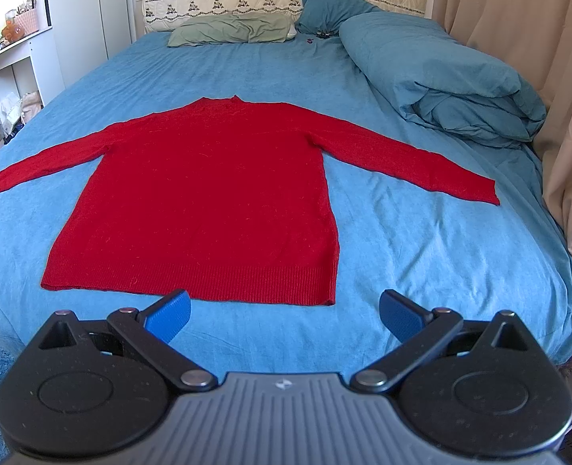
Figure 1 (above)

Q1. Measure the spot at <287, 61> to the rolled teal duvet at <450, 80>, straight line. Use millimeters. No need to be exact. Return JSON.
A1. {"answer_mm": 673}

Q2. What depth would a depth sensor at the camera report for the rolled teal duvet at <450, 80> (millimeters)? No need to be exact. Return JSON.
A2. {"answer_mm": 663}

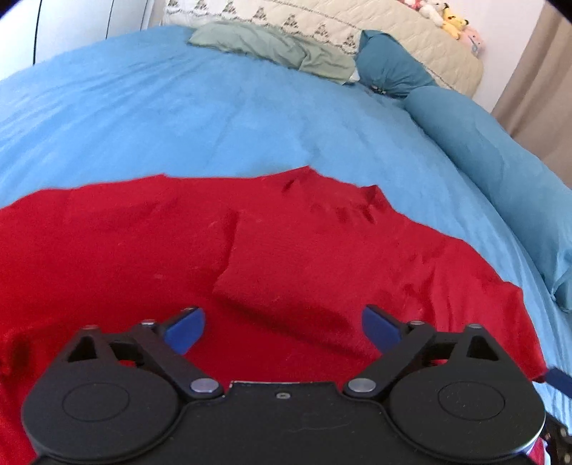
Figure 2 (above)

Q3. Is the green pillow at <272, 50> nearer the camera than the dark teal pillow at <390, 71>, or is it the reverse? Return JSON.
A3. {"answer": "green pillow"}

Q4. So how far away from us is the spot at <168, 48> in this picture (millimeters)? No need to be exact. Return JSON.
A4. {"answer_mm": 610}

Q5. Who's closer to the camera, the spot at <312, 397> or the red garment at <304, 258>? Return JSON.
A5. {"answer": "spot at <312, 397>"}

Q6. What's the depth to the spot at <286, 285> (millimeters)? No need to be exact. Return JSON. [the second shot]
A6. {"answer_mm": 172}

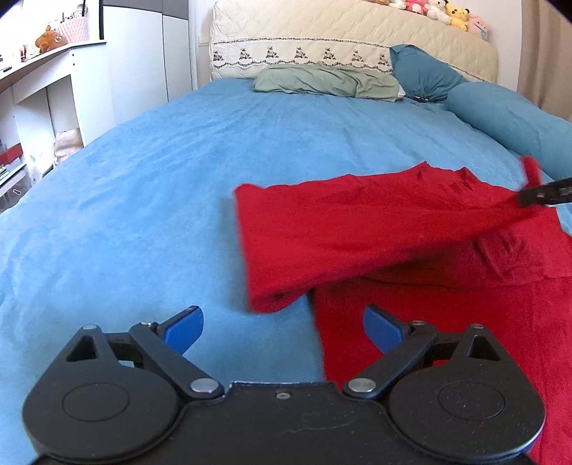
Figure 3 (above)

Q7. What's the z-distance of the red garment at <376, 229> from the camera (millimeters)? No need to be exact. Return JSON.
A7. {"answer_mm": 209}

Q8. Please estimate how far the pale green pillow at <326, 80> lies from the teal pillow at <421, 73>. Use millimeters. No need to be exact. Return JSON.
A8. {"answer_mm": 644}

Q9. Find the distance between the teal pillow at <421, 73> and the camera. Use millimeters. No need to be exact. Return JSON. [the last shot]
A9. {"answer_mm": 1126}

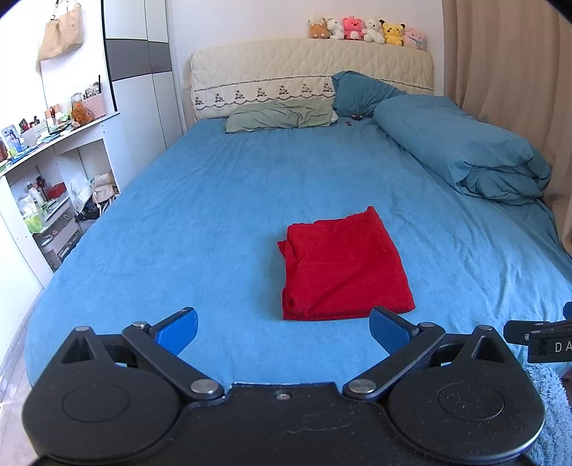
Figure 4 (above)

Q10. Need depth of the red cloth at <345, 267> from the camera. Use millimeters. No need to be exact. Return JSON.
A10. {"answer_mm": 478}

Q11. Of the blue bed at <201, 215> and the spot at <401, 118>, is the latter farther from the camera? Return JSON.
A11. {"answer": true}

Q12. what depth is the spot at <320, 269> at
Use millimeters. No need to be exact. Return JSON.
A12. {"answer_mm": 466}

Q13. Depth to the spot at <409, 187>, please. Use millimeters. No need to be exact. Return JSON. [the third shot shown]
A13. {"answer_mm": 314}

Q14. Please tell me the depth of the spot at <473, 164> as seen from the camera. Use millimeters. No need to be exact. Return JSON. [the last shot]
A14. {"answer_mm": 710}

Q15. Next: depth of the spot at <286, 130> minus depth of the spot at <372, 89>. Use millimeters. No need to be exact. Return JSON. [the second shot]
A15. {"answer_mm": -709}

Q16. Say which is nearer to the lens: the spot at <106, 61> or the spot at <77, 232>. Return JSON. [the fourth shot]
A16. {"answer": "spot at <106, 61>"}

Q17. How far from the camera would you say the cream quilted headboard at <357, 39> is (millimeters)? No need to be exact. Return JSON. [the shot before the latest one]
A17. {"answer_mm": 1186}

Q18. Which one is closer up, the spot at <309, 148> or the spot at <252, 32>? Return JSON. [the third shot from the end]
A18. {"answer": "spot at <309, 148>"}

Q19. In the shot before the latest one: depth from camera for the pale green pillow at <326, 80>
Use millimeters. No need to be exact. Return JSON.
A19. {"answer_mm": 1005}

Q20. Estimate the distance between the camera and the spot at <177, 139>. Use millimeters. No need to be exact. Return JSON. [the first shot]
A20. {"answer_mm": 567}

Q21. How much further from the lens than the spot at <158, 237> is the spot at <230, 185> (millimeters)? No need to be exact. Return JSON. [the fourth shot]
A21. {"answer_mm": 248}

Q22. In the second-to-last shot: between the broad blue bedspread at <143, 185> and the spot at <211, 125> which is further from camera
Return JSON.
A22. {"answer": "spot at <211, 125>"}

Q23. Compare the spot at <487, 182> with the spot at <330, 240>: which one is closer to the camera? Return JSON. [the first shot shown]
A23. {"answer": "spot at <330, 240>"}

